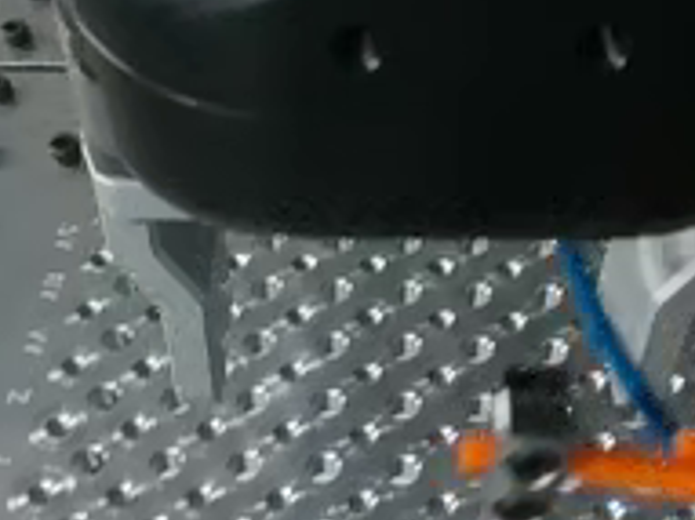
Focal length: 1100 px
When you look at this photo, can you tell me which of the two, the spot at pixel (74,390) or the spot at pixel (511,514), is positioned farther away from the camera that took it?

spot at pixel (74,390)

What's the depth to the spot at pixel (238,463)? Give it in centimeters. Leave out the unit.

27.7

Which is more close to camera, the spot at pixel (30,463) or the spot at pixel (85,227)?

spot at pixel (30,463)

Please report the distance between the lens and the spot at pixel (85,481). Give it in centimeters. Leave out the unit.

27.5

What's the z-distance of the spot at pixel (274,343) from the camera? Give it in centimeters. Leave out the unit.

30.4

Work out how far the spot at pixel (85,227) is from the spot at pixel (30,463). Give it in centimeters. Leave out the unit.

8.5

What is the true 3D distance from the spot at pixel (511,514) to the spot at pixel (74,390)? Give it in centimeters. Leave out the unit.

22.2

